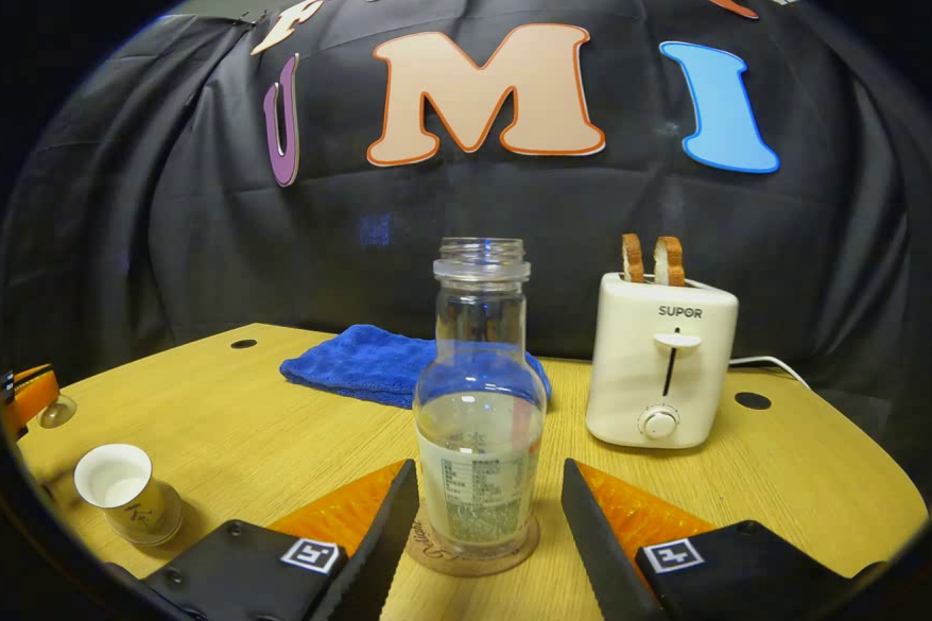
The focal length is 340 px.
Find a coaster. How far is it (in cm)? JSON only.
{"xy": [458, 565], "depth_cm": 15.7}
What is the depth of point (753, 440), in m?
0.278
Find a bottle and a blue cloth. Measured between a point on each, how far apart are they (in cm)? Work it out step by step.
Bottle: pixel (479, 430), depth ~ 12.9 cm
Blue cloth: pixel (369, 366), depth ~ 43.3 cm
Offset in the image plane ~ 16.5 cm
Depth offset = 43.3 - 12.9 = 30.4 cm
Straight-line distance = sqrt(offset in the image plane**2 + depth offset**2) = sqrt(16.5**2 + 30.4**2) = 34.6 cm
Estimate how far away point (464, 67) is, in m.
0.410
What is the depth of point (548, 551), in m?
0.174
